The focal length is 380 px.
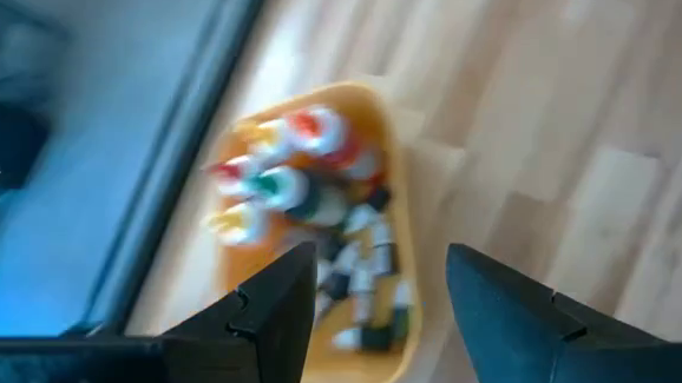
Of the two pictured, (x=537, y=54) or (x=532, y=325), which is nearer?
(x=532, y=325)

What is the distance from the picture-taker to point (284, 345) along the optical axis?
7.2 centimetres

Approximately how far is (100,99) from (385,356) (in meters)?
2.427

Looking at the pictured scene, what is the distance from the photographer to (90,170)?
6.785ft

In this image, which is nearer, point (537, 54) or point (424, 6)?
point (537, 54)

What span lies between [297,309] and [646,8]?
1.058 ft

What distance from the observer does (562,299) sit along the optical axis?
0.231ft

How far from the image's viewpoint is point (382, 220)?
11.90 inches

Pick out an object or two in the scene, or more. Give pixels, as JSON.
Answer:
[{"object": "tray", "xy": [404, 218]}]

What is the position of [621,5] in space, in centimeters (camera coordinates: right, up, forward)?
(20.1, 13.4, 26.7)

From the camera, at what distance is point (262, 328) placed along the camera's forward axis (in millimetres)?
60

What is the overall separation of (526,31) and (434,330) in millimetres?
242

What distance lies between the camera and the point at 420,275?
0.292 meters

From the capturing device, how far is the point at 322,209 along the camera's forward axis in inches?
10.89

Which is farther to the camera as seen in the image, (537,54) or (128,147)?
(128,147)

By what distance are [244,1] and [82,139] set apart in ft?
7.191

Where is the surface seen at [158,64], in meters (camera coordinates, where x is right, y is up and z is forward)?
(-0.939, 0.657, 1.997)

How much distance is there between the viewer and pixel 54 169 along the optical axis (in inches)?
87.70
